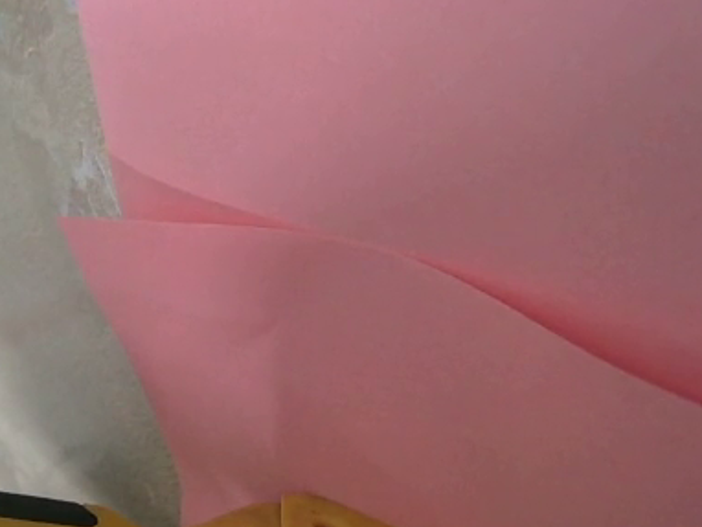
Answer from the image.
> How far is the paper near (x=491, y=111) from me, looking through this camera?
53 millimetres.
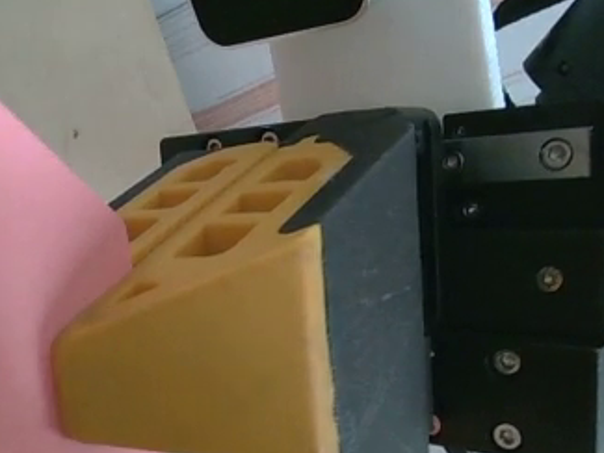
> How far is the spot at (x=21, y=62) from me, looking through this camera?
453 millimetres.
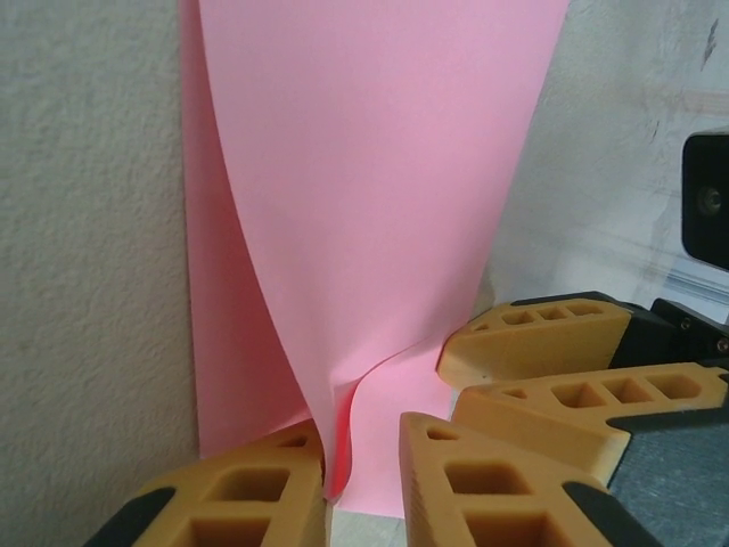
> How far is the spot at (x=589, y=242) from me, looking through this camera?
230 millimetres.
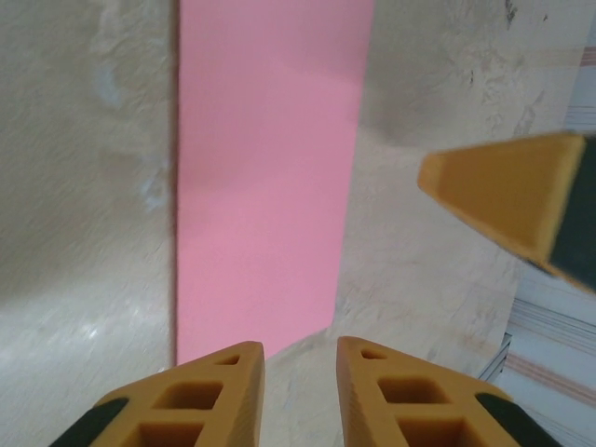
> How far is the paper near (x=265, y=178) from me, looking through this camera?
148 millimetres.
